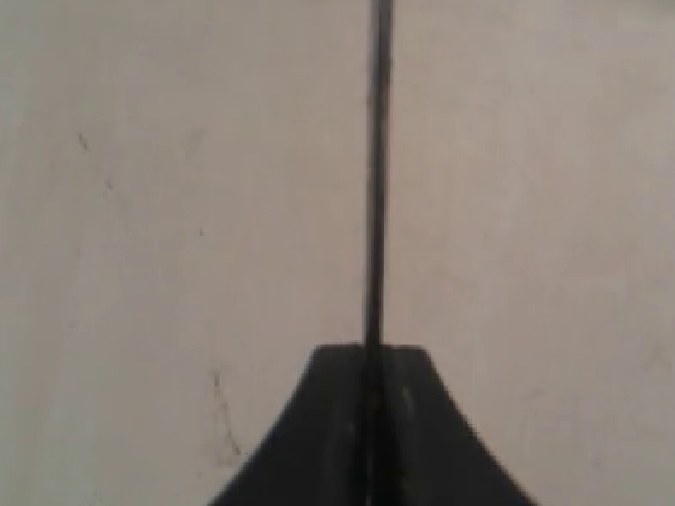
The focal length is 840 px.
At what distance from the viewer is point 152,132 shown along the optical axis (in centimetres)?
21.2

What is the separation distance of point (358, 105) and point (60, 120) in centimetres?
7.7

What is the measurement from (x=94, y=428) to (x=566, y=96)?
14.6cm

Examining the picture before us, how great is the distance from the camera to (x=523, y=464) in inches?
8.07

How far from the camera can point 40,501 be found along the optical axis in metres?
0.23

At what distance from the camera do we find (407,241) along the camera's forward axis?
8.00 inches

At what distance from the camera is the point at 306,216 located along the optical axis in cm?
20.7

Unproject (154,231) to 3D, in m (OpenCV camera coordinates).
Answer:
(-0.046, -0.006, 0.216)

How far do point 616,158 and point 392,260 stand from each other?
58 millimetres

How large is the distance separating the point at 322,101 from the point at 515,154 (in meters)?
0.05

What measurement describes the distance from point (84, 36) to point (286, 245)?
74 millimetres

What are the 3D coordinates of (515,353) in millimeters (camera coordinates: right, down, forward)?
(42, 24, 202)

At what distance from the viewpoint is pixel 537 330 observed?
0.655 ft

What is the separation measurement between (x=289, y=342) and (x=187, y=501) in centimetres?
5.0

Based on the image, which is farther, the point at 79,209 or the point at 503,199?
the point at 79,209

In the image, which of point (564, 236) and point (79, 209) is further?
point (79, 209)

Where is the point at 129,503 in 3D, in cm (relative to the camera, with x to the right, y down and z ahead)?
(-5.4, 6.4, 22.7)

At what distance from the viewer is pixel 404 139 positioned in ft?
0.66

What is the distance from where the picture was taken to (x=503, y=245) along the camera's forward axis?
0.651ft

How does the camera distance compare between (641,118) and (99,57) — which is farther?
(99,57)

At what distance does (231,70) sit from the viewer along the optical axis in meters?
0.21
